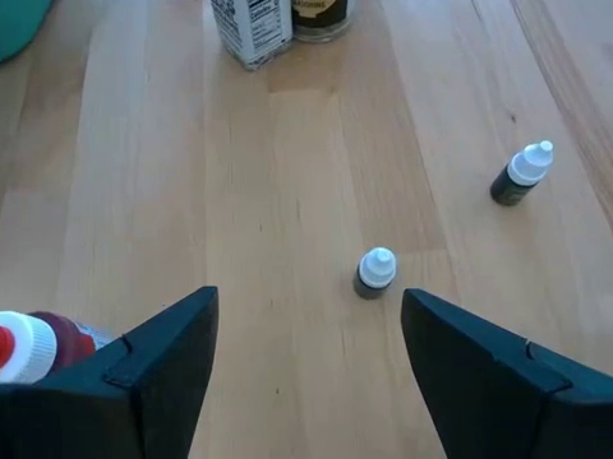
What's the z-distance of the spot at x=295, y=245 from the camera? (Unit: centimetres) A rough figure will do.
That's 25 centimetres.
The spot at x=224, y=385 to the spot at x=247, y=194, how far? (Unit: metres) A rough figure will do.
~0.12 metres
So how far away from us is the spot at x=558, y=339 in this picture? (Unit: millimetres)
Looks like 227 millimetres.
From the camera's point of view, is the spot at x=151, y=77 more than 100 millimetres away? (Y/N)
Y.
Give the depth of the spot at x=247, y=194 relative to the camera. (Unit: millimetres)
It's 263 millimetres away.
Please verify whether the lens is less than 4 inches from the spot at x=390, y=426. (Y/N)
N.
